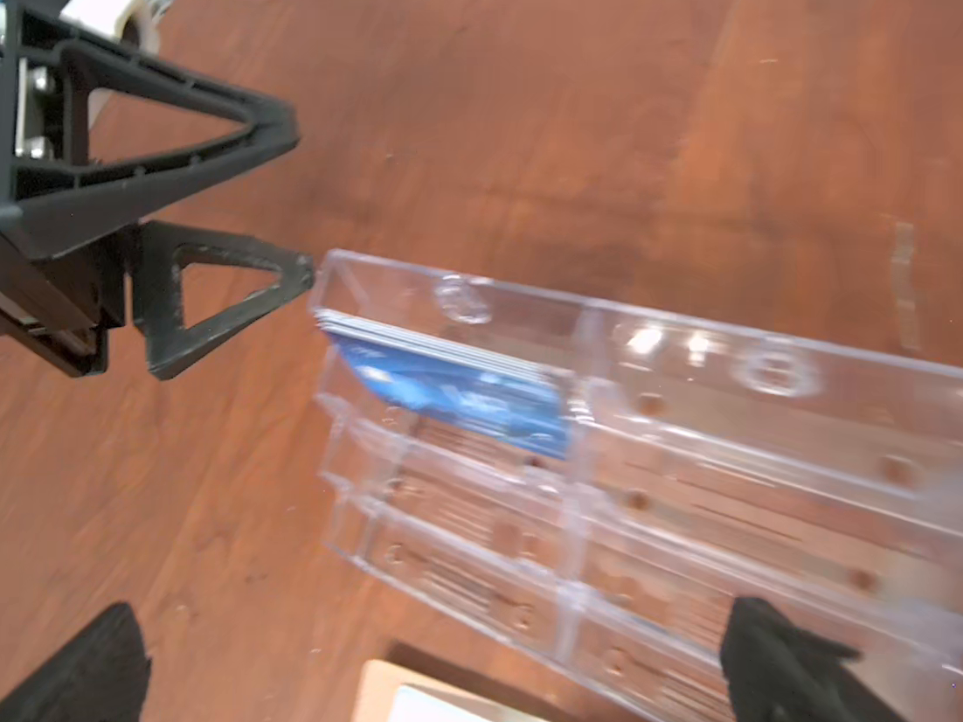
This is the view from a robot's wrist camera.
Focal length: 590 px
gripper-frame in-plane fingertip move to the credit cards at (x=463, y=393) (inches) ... right 0.3 and down 1.4
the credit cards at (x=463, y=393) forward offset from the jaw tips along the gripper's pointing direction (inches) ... 4.6
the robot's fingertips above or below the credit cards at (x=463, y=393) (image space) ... below
